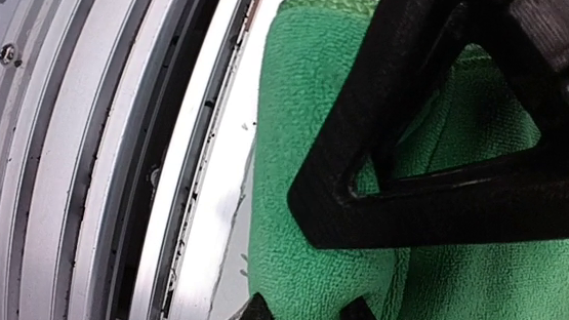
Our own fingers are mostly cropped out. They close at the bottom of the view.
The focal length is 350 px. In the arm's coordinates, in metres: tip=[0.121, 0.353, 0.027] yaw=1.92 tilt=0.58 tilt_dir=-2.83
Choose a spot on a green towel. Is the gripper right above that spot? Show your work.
Green towel: at (522, 309)
Where the gripper would land: (304, 283)
Offset right in the image ≈ 0.079 m
Offset up in the image ≈ -0.015 m
Image right, in the arm's axes = (cos(yaw), sin(yaw)) = (cos(1.92), sin(1.92)) = (-0.342, 0.940)
Image up, in the arm's axes = (-sin(yaw), cos(yaw)) = (-0.940, -0.342)
Move = offset right · image right + offset up · image up = 0.079 · (-0.342, 0.940) + (-0.015) · (-0.940, -0.342) = (-0.013, 0.079) m
Goal = tip + move = (0.121, 0.353) + (-0.013, 0.079) = (0.108, 0.432) m
Length of the move = √((-0.013)² + 0.079²) = 0.080 m
Lined up (within 0.02 m)? 0.080 ≥ 0.02, so no
